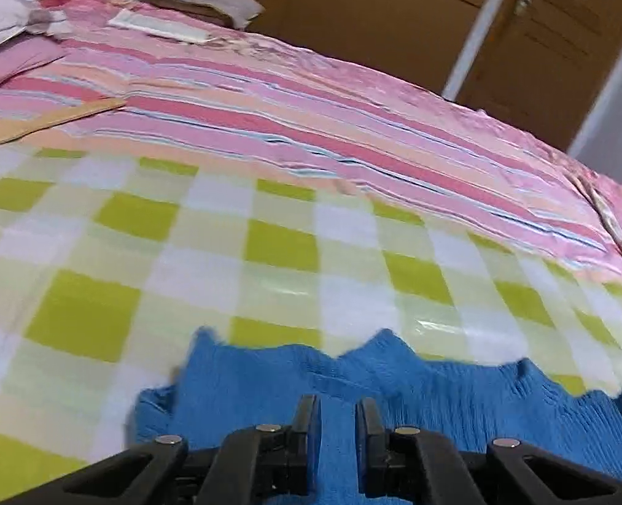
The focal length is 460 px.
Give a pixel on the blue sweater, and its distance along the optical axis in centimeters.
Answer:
(459, 415), 25.0 centimeters

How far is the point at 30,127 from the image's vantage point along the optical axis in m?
0.424

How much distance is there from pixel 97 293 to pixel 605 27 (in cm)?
317.3

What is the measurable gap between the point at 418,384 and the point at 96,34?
31.93 inches

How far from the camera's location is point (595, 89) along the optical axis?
2497mm

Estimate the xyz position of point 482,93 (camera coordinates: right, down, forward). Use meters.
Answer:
(1.043, -1.010, 2.589)

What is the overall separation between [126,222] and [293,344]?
16.2cm

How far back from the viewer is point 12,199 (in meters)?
0.304

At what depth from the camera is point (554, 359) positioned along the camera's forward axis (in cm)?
33.4

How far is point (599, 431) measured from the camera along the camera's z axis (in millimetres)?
263

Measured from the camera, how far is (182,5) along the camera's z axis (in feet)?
3.538

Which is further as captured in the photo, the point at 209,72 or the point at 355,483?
the point at 209,72

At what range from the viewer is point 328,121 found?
638 mm

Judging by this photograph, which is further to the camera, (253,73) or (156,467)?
(253,73)

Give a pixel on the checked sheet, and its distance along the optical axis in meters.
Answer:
(89, 304), 0.244 meters

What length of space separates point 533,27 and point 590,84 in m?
0.583

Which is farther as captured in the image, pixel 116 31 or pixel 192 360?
pixel 116 31

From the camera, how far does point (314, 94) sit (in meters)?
0.732

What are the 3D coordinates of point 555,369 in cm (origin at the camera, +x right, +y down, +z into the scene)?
(19.8, 9.2, 32.4)
